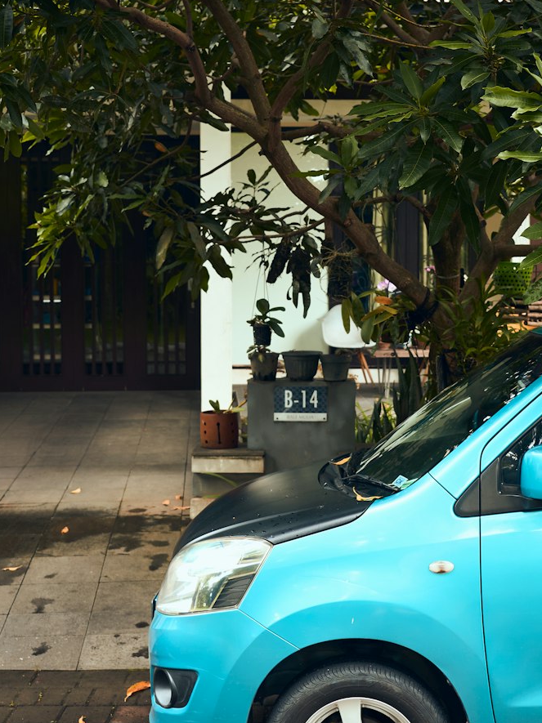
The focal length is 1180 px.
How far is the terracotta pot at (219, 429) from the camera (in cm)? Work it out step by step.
Endpoints: (199, 429), (239, 429)
Physical size: about 30.0 cm
Size in the image = 239 - 199 = 40 px
Depth = focal length * physical size / size in the image = 1180 * 30.0 / 40 = 885.0 cm
